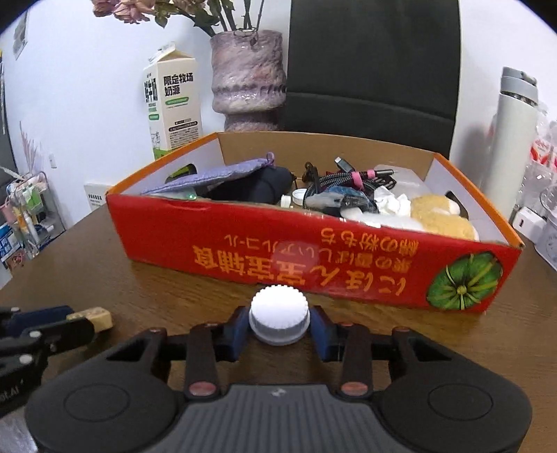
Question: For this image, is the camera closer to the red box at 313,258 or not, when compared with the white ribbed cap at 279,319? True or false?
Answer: False

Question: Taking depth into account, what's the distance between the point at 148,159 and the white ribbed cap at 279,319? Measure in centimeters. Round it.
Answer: 75

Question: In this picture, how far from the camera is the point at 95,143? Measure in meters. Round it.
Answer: 0.73

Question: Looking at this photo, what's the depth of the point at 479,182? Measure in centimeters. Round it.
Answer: 38

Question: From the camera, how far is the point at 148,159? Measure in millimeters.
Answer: 683

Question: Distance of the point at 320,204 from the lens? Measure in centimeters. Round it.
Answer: 20

